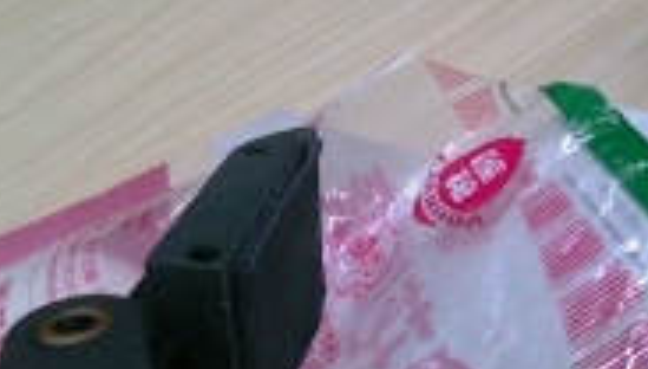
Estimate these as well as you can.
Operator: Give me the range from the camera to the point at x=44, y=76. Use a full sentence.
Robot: The point at x=44, y=76 lies at roughly 0.324 m from the camera.
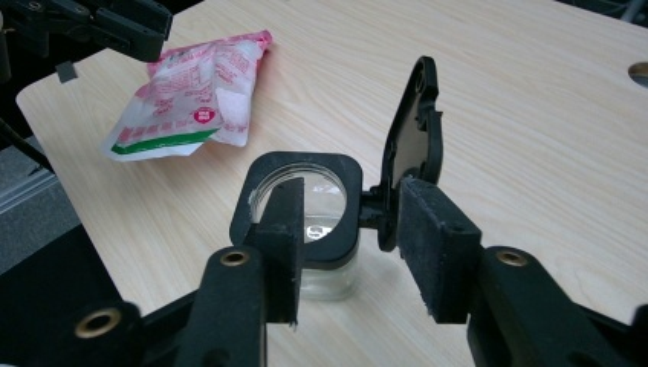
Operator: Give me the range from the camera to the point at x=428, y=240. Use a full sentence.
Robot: The point at x=428, y=240 lies at roughly 0.082 m from the camera.
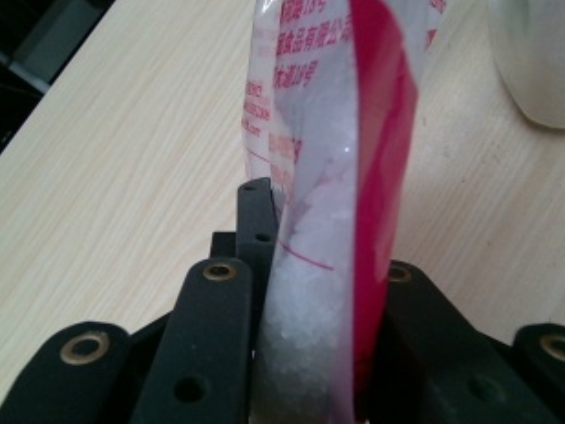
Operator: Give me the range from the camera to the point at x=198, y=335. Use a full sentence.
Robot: The point at x=198, y=335 lies at roughly 0.060 m from the camera.
